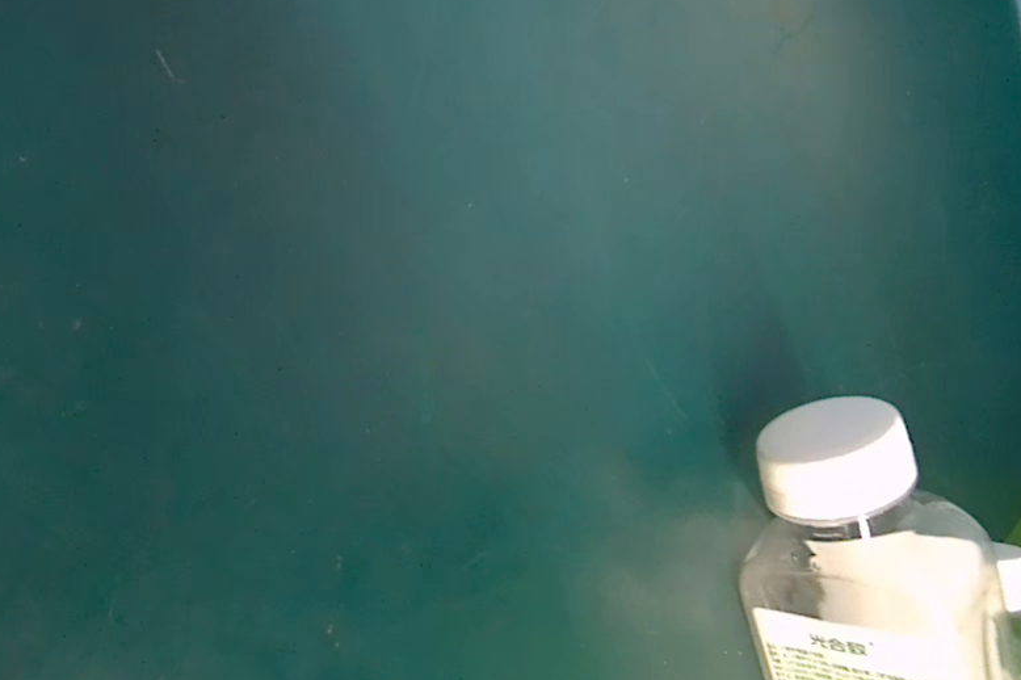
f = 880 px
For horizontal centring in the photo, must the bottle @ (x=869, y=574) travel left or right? Left
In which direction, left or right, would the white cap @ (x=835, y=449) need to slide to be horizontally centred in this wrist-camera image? Left
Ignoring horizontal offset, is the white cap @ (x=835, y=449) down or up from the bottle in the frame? Up
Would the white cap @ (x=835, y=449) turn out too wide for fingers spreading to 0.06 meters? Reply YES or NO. NO
